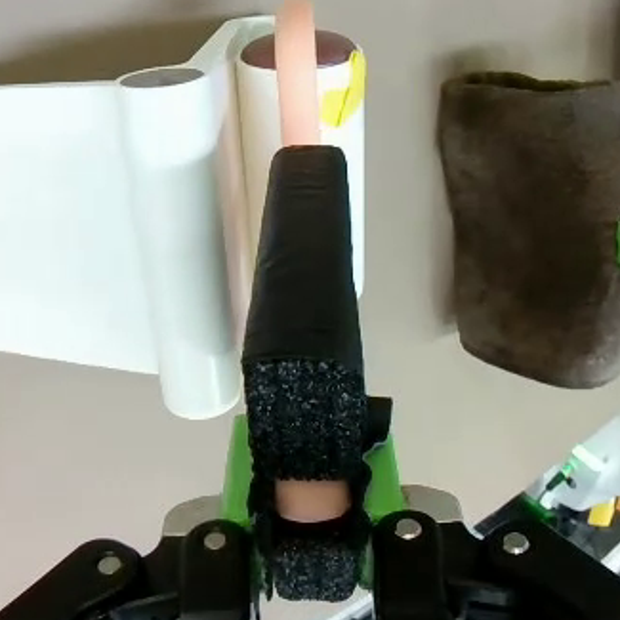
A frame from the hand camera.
What horizontal direction, left or right, takes the cloth near [548, 163] to the white cylindrical container near [170, 115] in this picture?
Left

Is the white cylindrical container near [170, 115] narrow enough to fit in a gripper that opens to 1 cm? Answer yes or no.
No

If the white cylindrical container near [170, 115] stays put, does the cloth near [548, 163] need a nudge closer to the camera or farther from the camera to meet it?
Closer

